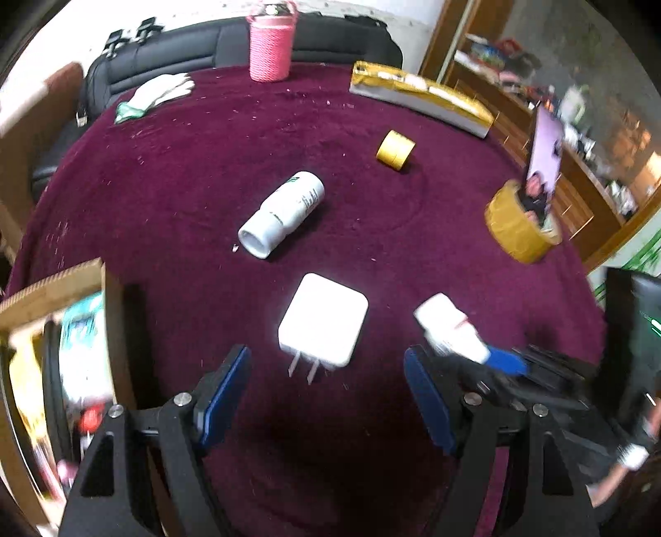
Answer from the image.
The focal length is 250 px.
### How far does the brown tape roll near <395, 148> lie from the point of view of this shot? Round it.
0.25 meters.

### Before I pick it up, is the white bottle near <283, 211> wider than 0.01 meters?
Yes.

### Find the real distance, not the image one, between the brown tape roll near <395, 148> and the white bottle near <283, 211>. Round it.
0.16 meters.

